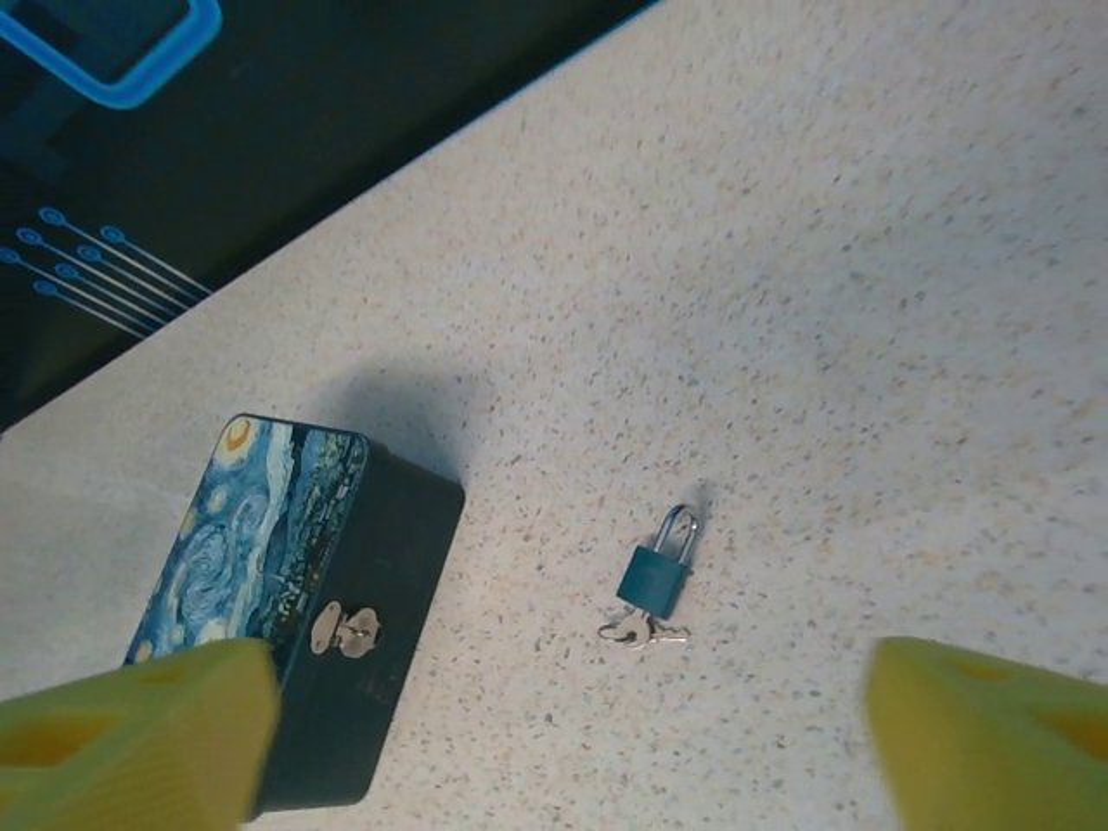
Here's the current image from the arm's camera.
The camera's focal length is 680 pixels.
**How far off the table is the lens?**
27.4 centimetres.

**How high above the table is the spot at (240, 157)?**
6.9 centimetres.

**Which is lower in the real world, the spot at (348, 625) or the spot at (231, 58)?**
The spot at (348, 625).

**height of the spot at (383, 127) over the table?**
2.2 centimetres.

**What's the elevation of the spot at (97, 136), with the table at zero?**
14.3 centimetres.

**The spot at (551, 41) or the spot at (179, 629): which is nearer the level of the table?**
The spot at (551, 41).

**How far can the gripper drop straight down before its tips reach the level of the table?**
18.9 centimetres.

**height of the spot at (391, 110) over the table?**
2.9 centimetres.

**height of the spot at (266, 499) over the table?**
7.5 centimetres.

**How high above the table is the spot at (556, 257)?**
0.0 centimetres.

